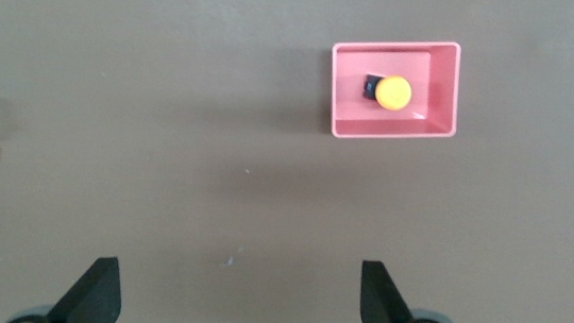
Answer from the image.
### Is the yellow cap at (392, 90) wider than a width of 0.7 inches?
Yes

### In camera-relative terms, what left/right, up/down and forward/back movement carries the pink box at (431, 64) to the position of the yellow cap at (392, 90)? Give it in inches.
Left 2.8 inches; down 1.6 inches; back 2.9 inches

